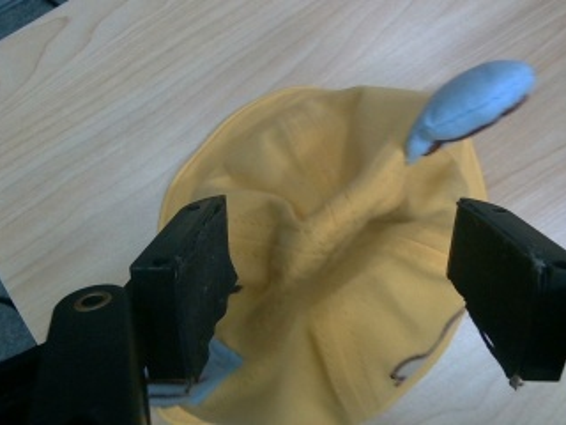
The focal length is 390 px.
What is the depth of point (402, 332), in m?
0.140
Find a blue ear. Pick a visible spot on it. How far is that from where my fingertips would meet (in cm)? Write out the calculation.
Where the fingertips would meet: at (338, 238), depth ~ 11.4 cm
Blue ear: at (471, 94), depth ~ 9.7 cm
Forward = object depth - fingertip depth = 9.7 - 11.4 = -1.7 cm
Right of the fingertips ~ 3.3 cm
Down from the fingertips ~ -3.8 cm
Straight-line distance = sqrt(forward**2 + right**2 + down**2) = sqrt((-1.7)**2 + 3.3**2 + (-3.8)**2) = 5.3 cm
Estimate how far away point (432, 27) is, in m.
0.253
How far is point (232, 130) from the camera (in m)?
0.242
